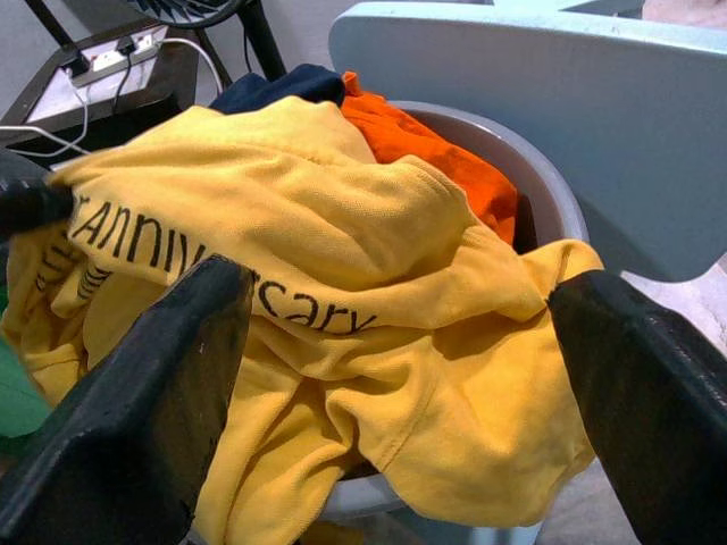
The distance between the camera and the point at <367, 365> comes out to 9 inches.
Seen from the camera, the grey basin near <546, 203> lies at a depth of 12 inches.
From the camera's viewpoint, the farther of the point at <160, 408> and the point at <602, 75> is the point at <602, 75>.
